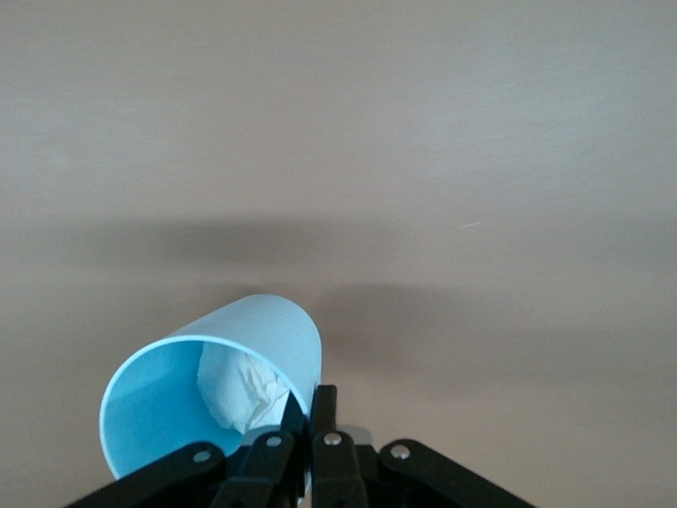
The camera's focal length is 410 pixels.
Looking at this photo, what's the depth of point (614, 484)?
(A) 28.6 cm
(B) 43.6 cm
A
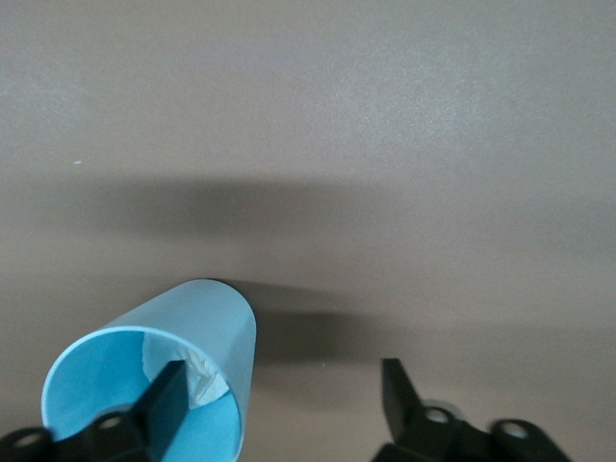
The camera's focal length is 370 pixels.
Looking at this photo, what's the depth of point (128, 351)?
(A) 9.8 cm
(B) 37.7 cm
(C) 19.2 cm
C
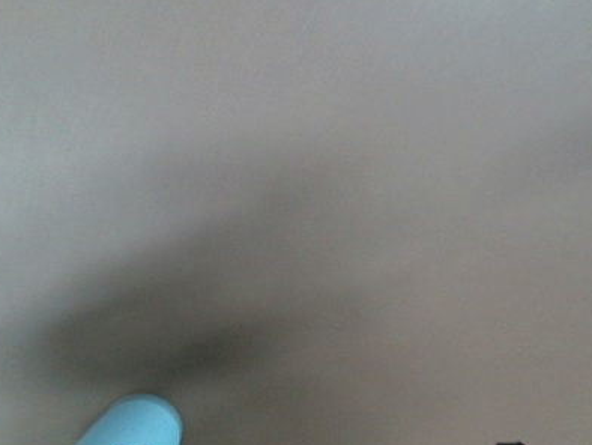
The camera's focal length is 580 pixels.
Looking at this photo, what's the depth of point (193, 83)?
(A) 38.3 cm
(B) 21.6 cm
A
